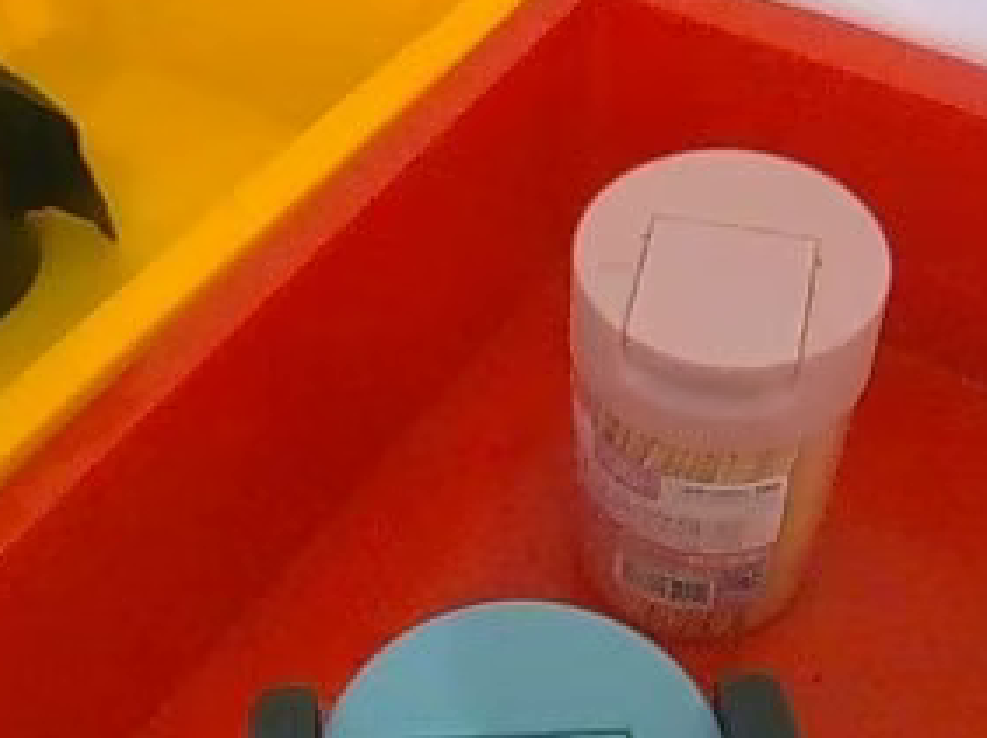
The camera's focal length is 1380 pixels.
required jaw opening for the pink-lidded bottle: 4.6 centimetres
the pink-lidded bottle distance to camera: 20.4 centimetres
the pink-lidded bottle tip-to-tip length: 8.7 centimetres
